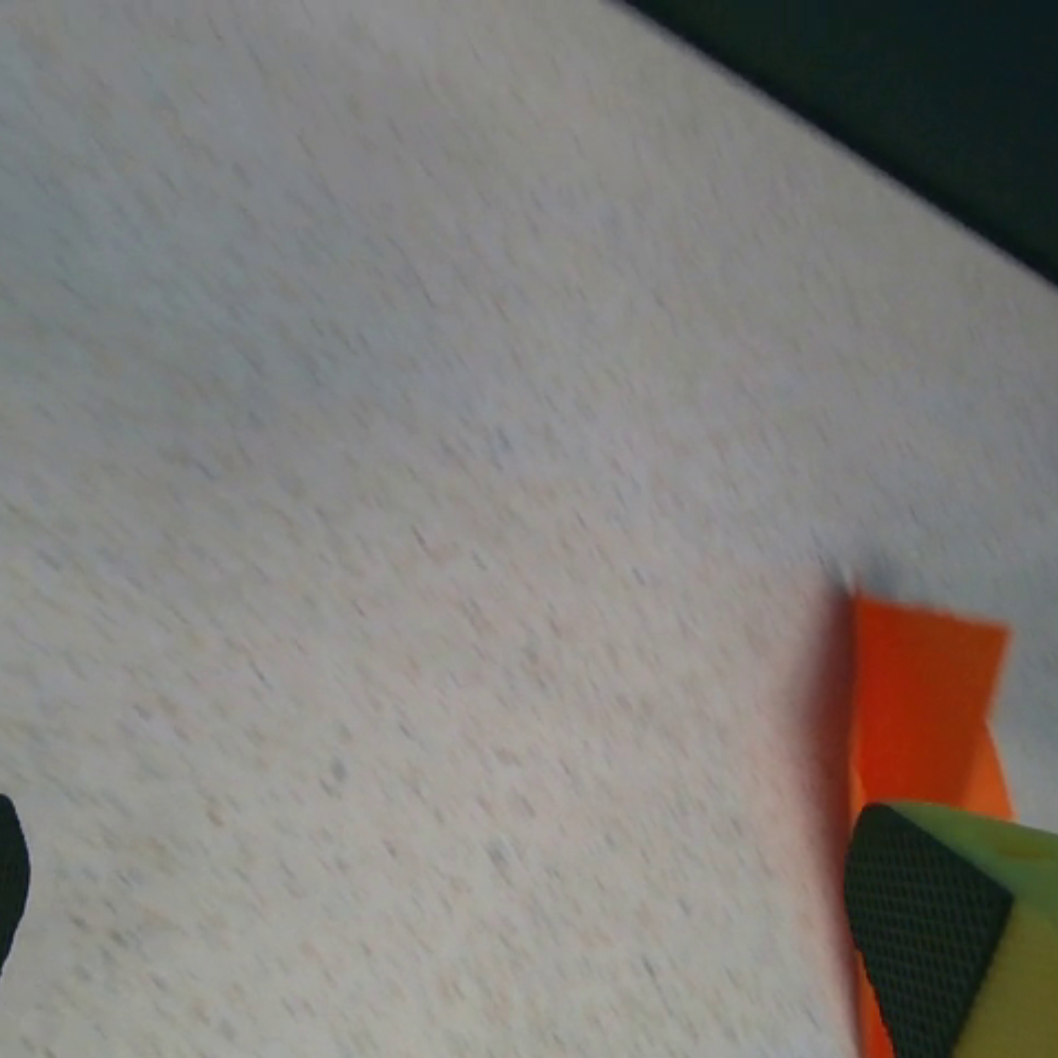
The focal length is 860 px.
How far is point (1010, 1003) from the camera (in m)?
0.068
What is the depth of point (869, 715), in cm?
37.2
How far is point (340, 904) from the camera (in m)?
0.265
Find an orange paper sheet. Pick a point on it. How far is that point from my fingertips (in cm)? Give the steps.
Where the fingertips would meet: at (432, 843), depth ~ 9.3 cm
Orange paper sheet: at (929, 662), depth ~ 34.9 cm
Forward = object depth - fingertip depth = 34.9 - 9.3 = 25.6 cm
Right of the fingertips ~ 20.7 cm
Down from the fingertips ~ 2.1 cm
Distance = sqrt(forward**2 + right**2 + down**2) = sqrt(25.6**2 + 20.7**2 + 2.1**2) = 33.0 cm
